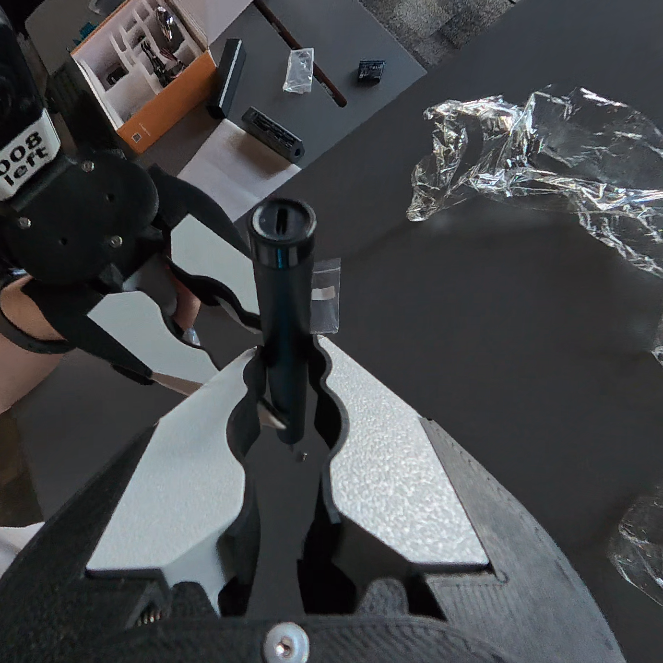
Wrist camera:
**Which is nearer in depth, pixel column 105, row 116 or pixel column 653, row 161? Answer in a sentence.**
Pretty sure it's pixel column 653, row 161.

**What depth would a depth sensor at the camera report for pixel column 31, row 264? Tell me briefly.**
Roughly 0.165 m from the viewpoint.

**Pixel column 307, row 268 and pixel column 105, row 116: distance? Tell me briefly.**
Roughly 1.285 m.

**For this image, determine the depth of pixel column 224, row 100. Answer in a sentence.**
Pixel column 224, row 100 sits about 0.974 m away.

